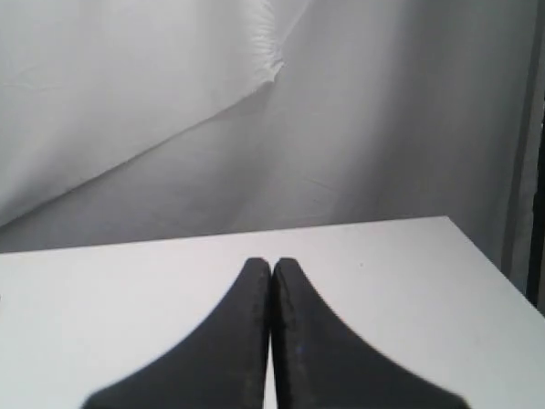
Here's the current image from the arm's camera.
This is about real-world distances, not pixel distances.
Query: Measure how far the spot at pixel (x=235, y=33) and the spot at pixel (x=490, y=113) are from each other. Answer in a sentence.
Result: I get 49.6 cm.
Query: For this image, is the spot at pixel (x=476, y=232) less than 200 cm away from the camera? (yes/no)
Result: yes
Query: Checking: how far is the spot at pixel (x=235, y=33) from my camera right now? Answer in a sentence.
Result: It's 76.3 cm away.
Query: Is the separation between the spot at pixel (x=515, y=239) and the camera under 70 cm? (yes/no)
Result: no
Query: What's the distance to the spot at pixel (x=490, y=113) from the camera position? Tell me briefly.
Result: Estimated at 85.3 cm.
